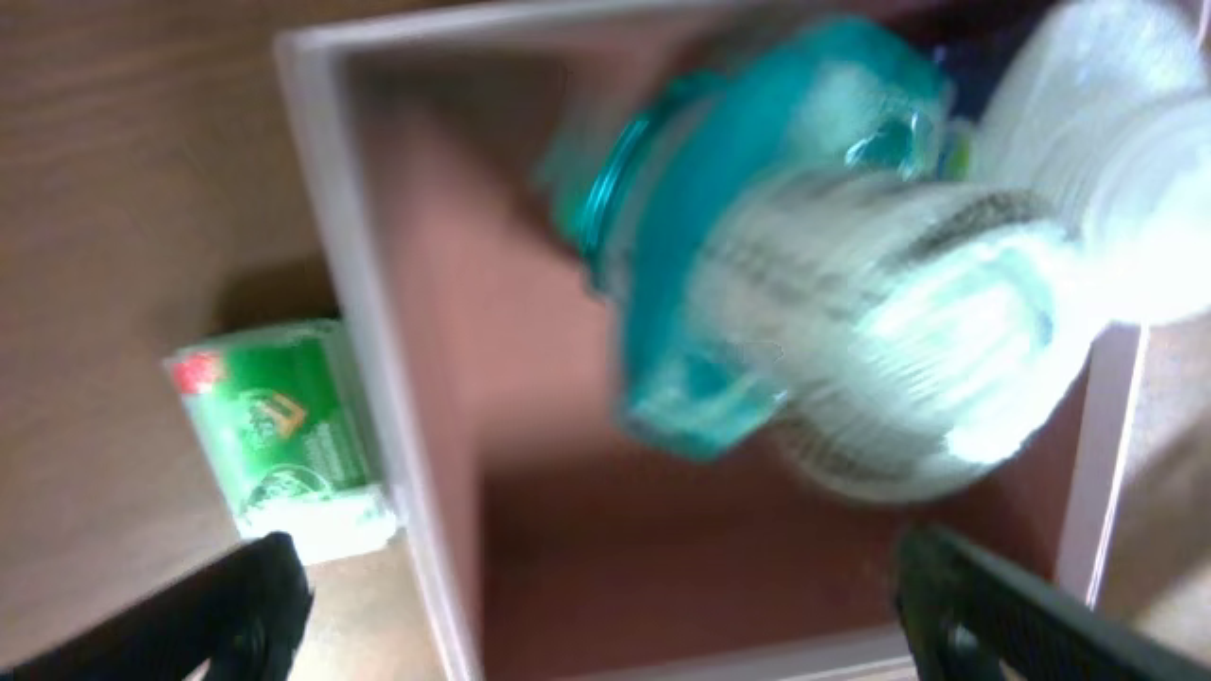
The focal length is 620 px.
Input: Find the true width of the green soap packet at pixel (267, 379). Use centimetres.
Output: About 5.4 cm across.
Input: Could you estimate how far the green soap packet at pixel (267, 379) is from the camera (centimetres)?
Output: About 20.6 cm from the camera.
